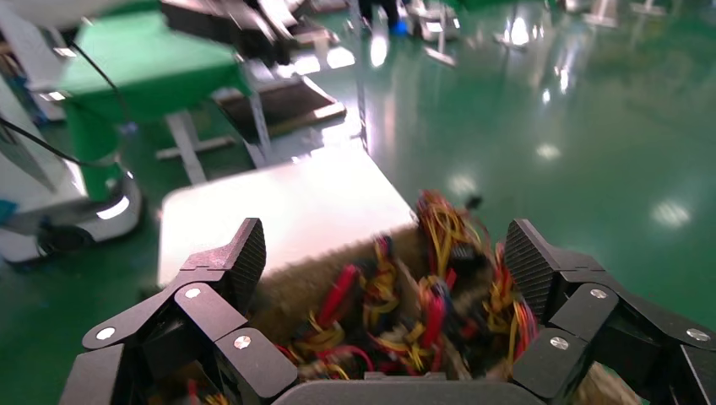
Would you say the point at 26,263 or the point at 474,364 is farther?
the point at 26,263

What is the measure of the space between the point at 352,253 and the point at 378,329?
0.091 m

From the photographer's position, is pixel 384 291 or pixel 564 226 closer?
pixel 384 291

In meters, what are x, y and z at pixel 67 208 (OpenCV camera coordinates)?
(-1.323, 0.010, 1.650)

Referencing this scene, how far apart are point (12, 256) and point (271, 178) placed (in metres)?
1.522

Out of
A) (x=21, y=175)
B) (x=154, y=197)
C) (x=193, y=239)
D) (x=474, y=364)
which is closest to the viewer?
(x=474, y=364)

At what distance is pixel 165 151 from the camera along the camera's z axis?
8.132 ft

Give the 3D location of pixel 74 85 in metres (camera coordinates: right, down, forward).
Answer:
(-0.940, -0.399, 1.199)

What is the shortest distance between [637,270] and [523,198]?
0.589 meters

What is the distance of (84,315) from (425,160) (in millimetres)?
1843

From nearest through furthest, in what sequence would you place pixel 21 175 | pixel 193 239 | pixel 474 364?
pixel 474 364 < pixel 193 239 < pixel 21 175

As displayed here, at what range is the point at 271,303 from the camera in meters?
0.404

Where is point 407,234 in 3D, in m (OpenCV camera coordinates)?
(0.056, 0.034, 0.441)

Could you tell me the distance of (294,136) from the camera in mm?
1741

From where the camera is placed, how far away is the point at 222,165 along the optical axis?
2.232m

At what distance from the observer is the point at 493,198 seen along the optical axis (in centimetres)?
192.4

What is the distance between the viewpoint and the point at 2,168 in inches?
56.91

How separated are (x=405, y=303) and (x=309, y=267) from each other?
116mm

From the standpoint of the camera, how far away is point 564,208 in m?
1.818

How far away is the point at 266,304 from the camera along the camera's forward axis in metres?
0.400

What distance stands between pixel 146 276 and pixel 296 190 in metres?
1.080

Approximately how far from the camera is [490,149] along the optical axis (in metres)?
2.310
